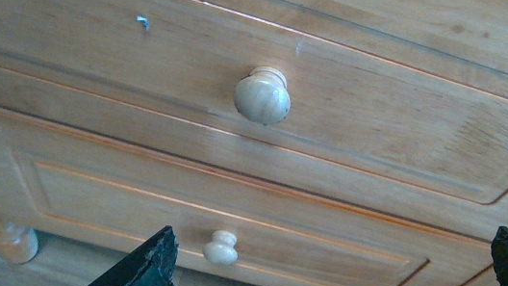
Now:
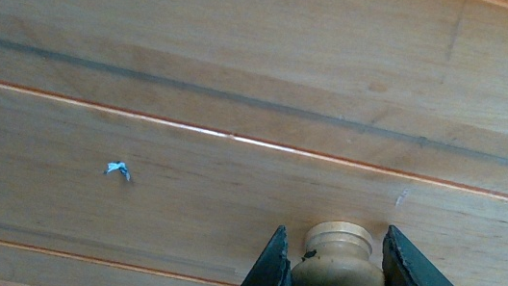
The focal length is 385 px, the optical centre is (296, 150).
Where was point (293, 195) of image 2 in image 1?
[239, 46]
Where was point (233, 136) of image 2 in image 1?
[205, 2]
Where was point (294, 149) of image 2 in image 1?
[237, 12]
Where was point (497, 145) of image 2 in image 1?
[341, 11]
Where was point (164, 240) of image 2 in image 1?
[164, 82]
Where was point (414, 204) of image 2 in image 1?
[306, 53]
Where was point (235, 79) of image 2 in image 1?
out of view
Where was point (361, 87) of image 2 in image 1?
out of view
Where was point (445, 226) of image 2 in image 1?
[326, 72]
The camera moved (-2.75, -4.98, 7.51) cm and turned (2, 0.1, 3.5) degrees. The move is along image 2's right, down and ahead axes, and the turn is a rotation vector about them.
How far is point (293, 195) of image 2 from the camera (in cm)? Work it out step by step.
Same point in image 1: (239, 46)
Lens distortion: small
Without the rotation = (239, 46) rotated by (-2, -0.1, -3.5) degrees = (233, 64)
Disparity in y = 64 - 195 = -131 px
Pixels from centre = 64 - 150 = -86 px
Depth = (focal length × move down - pixels from centre × move ahead) / disparity = (385 × (-4.98) - (-86) × 7.51) / (-131) = (-1917.3 - (-645.86)) / (-131) = -1271.44 / (-131) = 9.7 cm
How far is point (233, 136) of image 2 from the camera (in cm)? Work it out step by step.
Same point in image 1: (205, 2)
Lens distortion: small
Without the rotation = (205, 2) rotated by (-2, -0.1, -3.5) degrees = (197, 23)
Disparity in y = 23 - 136 = -113 px
Pixels from centre = 23 - 150 = -127 px
Depth = (focal length × move down - pixels from centre × move ahead) / disparity = (385 × (-4.98) - (-127) × 7.51) / (-113) = (-1917.3 - (-953.77)) / (-113) = -963.53 / (-113) = 8.5 cm
